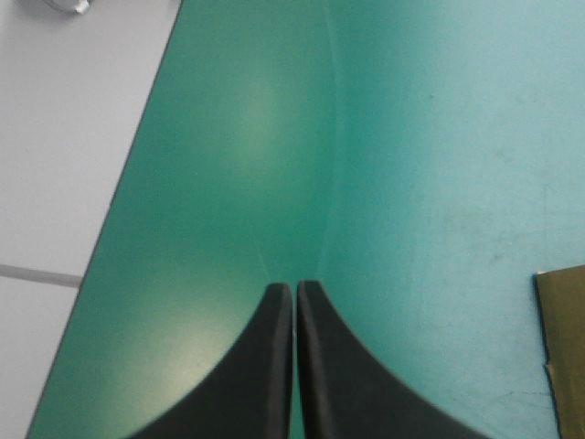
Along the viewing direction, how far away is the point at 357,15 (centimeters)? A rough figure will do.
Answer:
43
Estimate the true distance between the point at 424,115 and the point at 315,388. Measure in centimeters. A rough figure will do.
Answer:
34
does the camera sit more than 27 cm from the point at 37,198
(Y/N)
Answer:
Y
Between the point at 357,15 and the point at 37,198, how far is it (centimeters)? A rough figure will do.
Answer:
35
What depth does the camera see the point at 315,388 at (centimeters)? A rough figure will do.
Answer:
7
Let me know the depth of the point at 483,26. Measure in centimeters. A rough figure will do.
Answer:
40
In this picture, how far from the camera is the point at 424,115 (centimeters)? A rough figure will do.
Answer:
38
